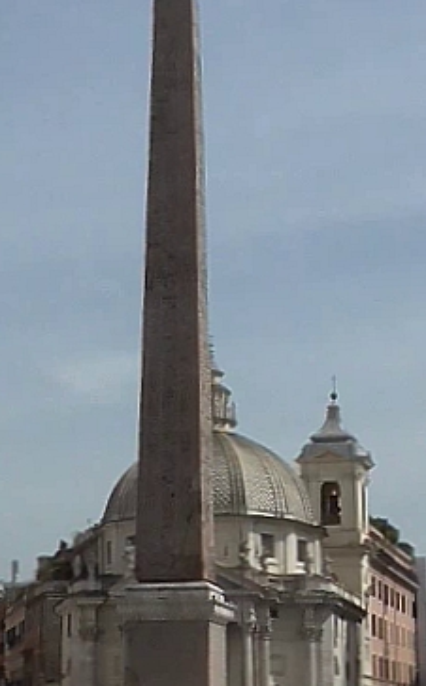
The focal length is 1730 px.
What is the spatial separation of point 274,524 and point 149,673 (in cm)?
4293

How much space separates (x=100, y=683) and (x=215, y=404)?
12380 mm

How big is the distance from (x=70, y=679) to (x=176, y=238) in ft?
138

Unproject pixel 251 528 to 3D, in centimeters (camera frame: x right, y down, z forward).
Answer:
(150, 722, 6702)

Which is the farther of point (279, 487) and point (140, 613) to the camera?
point (279, 487)

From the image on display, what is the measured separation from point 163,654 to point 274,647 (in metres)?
42.2

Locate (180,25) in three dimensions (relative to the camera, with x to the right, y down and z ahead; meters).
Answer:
(-0.50, -4.74, 26.00)

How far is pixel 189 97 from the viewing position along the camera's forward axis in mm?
25837

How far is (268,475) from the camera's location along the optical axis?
68798mm

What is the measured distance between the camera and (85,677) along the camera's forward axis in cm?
6412

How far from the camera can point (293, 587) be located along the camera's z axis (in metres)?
66.5

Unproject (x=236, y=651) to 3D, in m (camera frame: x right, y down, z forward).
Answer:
(0.86, 11.14, 62.17)

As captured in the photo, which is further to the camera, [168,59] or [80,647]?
[80,647]

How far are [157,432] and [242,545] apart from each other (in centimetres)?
4157

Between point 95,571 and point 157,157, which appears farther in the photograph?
point 95,571

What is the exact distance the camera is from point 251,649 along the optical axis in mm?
63026

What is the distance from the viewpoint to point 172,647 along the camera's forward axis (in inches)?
992

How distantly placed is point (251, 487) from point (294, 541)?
10.8 ft

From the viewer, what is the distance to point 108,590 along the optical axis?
210 ft

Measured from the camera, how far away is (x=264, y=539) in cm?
6783

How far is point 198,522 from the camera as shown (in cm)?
2457
